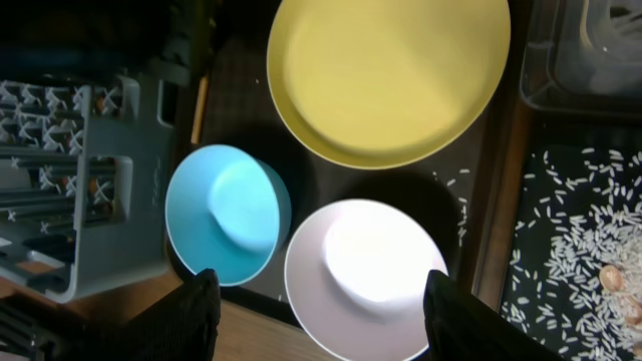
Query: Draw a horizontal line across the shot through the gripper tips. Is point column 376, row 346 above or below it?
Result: Point column 376, row 346 appears below the gripper tips in the shot.
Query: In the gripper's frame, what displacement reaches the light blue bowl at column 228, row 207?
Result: You'd move 9.2 cm to the left, 9.1 cm down and 21.4 cm forward.
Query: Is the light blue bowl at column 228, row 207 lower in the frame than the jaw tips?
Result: No.
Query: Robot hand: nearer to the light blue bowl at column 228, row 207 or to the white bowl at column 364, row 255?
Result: Pretty sure it's the white bowl.
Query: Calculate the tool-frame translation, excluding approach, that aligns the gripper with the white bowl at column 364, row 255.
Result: The alignment correction needed for the white bowl at column 364, row 255 in the gripper frame is 3.8 cm to the right and 10.0 cm down.
